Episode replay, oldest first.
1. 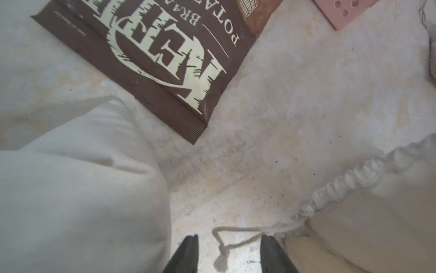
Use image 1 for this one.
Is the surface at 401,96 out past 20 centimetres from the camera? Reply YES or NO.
YES.
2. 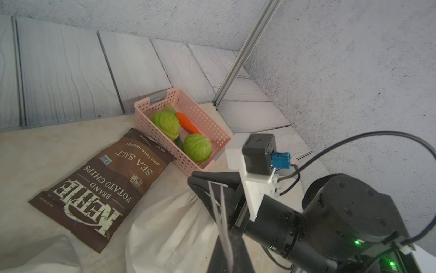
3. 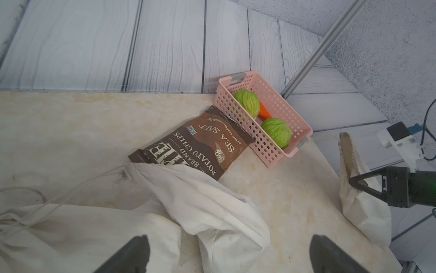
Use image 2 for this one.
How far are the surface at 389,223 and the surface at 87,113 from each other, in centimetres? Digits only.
65.2
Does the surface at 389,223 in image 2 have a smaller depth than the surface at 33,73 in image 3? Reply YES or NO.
YES.
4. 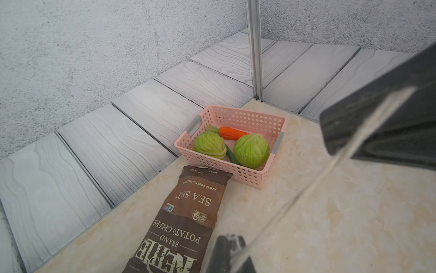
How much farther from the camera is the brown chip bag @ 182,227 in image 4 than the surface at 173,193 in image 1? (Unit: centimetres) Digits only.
21.1
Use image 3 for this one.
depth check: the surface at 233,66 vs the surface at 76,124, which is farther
surface at 233,66
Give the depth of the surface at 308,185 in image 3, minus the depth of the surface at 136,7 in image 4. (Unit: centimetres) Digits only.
-13.3
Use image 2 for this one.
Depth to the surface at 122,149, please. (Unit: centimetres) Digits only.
48.2
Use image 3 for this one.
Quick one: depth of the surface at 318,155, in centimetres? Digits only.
66.2
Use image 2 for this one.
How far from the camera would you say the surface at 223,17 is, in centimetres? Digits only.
76.6
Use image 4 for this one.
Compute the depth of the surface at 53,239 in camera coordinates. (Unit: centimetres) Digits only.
44.7
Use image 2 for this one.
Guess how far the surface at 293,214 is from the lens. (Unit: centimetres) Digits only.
19.9
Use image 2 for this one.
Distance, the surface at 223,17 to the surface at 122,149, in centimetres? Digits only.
64.7
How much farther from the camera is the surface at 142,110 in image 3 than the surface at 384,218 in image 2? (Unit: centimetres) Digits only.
31.4
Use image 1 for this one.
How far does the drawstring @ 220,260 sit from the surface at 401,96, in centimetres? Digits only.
36.0
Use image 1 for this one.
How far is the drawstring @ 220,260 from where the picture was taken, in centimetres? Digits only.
16.8
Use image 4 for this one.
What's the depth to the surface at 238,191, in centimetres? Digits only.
45.2
